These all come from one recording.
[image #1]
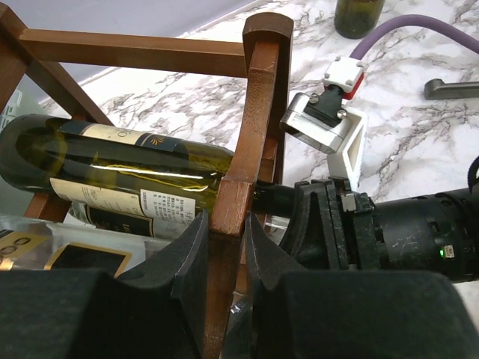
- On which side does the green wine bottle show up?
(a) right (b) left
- b
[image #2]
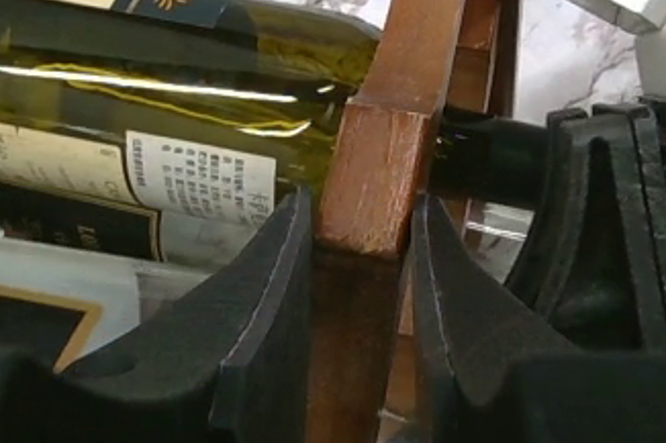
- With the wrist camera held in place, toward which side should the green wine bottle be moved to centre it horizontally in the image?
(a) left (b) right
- b
